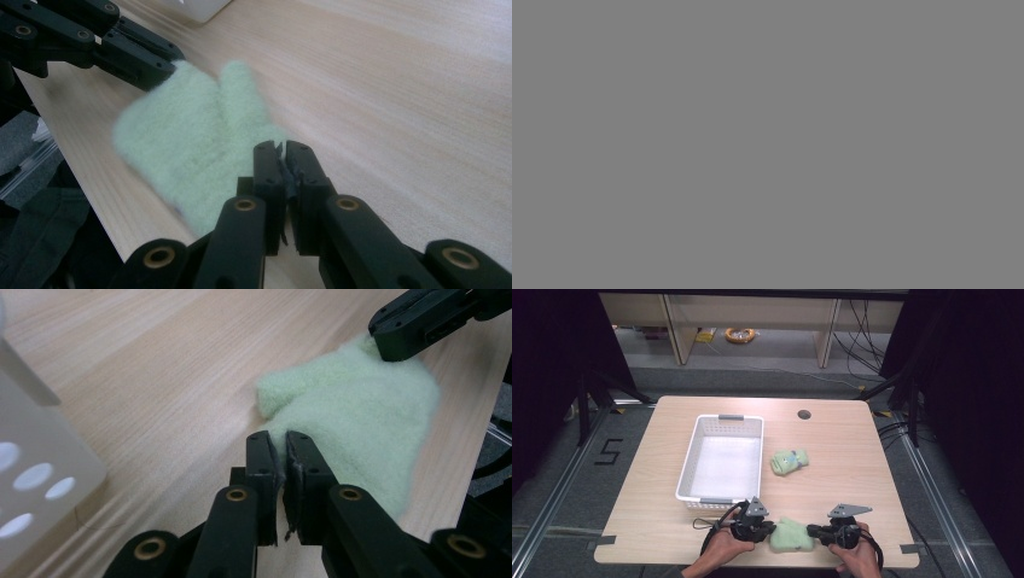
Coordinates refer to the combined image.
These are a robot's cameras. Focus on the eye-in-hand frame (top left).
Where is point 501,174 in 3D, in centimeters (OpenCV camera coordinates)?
(9.4, 1.1, 10.0)

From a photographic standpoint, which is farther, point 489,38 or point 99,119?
point 99,119

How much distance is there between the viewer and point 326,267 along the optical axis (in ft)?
0.22

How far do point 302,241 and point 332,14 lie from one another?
15.3 cm

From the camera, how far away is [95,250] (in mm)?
234

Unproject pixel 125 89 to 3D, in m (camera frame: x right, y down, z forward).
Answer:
(-0.096, -0.041, 0.194)

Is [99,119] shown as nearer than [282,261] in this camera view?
No

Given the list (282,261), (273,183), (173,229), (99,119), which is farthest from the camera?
(99,119)

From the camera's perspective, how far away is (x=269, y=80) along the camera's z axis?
0.519 feet

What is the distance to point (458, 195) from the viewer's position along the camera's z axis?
10.1cm

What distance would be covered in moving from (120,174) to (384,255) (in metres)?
0.15

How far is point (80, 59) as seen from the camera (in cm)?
14.4

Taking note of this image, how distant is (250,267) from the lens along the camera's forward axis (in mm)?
47

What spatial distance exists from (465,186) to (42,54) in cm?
20.1

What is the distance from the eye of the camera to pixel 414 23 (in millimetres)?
147

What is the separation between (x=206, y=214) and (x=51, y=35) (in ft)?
0.40

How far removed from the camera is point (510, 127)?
0.351 ft

